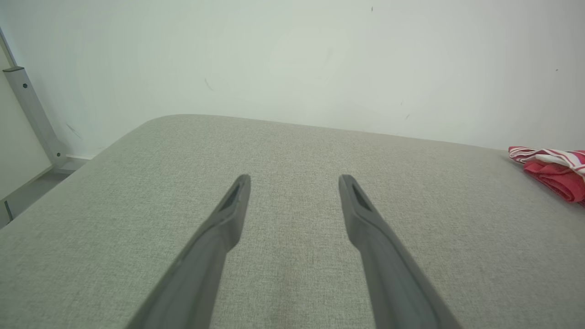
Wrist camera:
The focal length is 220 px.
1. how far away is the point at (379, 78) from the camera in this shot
It's roughly 593 mm from the lens.
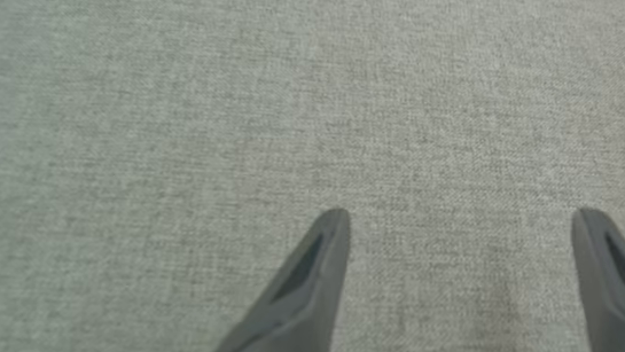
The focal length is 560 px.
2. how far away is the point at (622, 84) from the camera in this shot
It's roughly 161 mm from the lens.
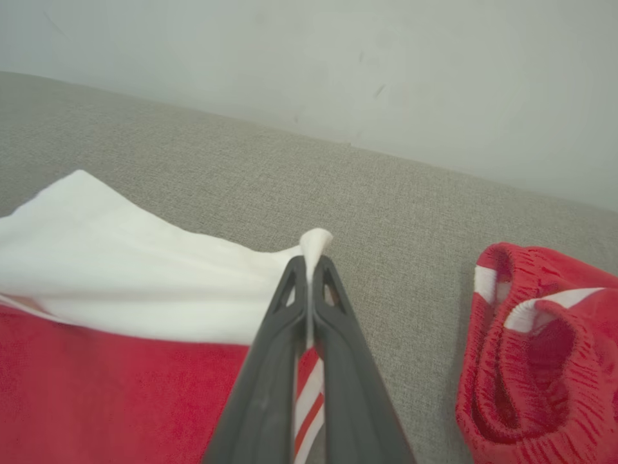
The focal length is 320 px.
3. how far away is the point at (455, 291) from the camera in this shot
It's roughly 197 mm from the lens.
